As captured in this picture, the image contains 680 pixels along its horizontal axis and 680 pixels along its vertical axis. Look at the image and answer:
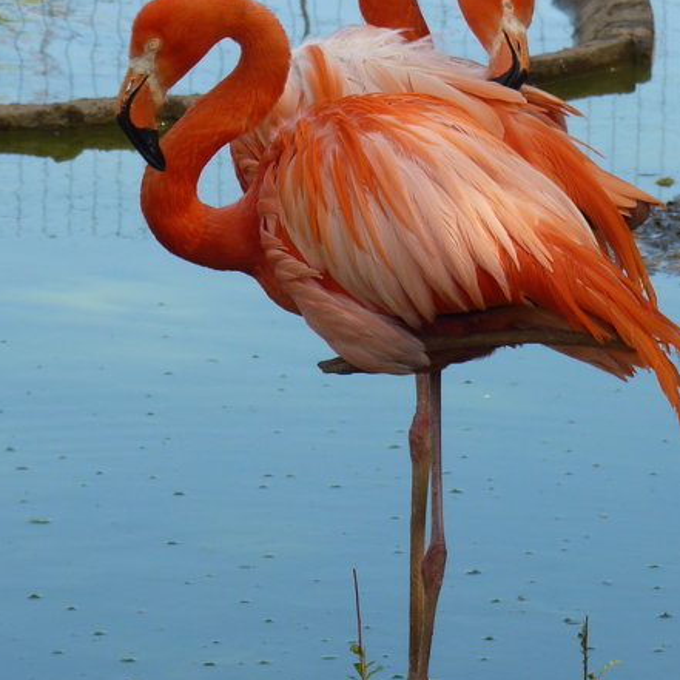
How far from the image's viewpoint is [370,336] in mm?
7028

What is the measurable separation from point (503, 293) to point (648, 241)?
4.97 m

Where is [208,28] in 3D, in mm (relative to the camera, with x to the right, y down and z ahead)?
(-229, -544, 7242)

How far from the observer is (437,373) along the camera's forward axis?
24.6 ft

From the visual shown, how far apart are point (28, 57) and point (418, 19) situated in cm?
692

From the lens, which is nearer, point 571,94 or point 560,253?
point 560,253

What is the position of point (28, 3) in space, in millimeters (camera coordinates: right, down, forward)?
(-1245, -1344, 16575)

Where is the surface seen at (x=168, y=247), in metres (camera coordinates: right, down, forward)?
(-0.31, -0.17, 7.44)

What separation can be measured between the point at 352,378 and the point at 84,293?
1130 mm

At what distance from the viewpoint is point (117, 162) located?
13464mm

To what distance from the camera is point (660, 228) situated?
1200cm

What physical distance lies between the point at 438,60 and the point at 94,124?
242 inches

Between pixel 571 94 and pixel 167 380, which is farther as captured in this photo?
pixel 571 94

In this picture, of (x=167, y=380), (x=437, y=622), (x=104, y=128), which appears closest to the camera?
(x=437, y=622)

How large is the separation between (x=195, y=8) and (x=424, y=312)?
2.31ft

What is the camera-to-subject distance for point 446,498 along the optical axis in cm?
906

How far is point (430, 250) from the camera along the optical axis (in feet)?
22.3

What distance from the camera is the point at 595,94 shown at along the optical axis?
14.5m

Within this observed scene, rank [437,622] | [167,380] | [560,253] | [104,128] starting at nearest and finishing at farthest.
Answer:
[560,253] < [437,622] < [167,380] < [104,128]

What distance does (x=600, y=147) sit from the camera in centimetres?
1332

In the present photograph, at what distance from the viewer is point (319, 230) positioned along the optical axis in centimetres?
700

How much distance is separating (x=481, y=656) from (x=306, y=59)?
119 cm
